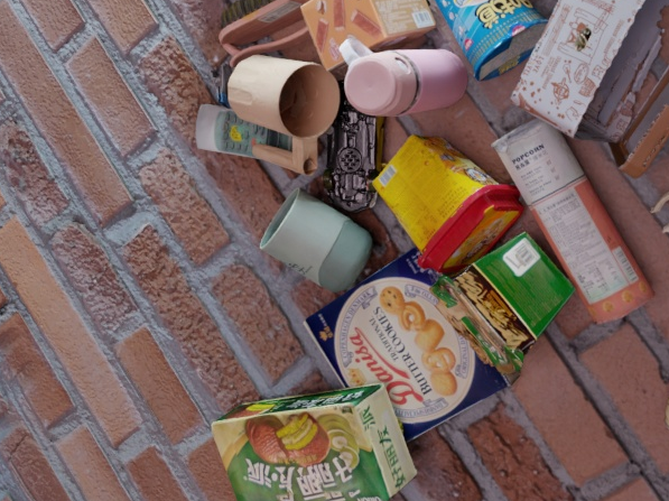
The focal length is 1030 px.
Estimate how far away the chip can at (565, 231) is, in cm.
105.5
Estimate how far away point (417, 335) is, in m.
1.135
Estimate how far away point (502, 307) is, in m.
1.002
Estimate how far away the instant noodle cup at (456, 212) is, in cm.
109.5
